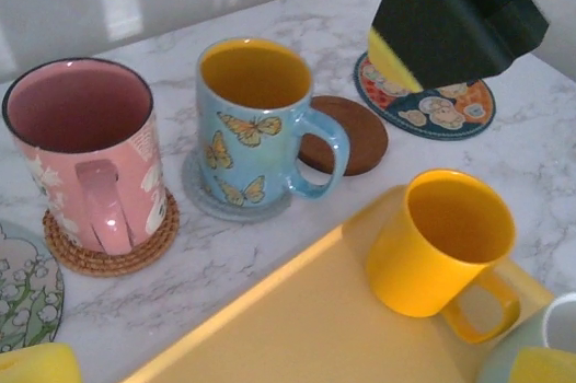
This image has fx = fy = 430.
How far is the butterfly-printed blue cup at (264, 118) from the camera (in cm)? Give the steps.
Actual size ≈ 13.6 cm
Endpoints: (247, 38), (283, 200)
Size in pixels = √((283 - 247)² + (200 - 38)²) = 166 px
Distance = focal length · actual size / size in pixels = 430 · 13.6 / 166 = 35.2 cm
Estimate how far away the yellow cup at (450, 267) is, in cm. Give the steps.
Actual size ≈ 10.7 cm
Endpoints: (430, 315), (486, 184)
Size in pixels = √((486 - 430)² + (315 - 184)²) = 142 px
Distance = focal length · actual size / size in pixels = 430 · 10.7 / 142 = 32.4 cm
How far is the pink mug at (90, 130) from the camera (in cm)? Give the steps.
Actual size ≈ 13.8 cm
Endpoints: (55, 60), (145, 240)
Size in pixels = √((145 - 55)² + (240 - 60)²) = 201 px
Distance = focal length · actual size / size in pixels = 430 · 13.8 / 201 = 29.5 cm
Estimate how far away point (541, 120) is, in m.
0.535
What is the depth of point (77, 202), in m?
0.275
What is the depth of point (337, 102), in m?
0.477
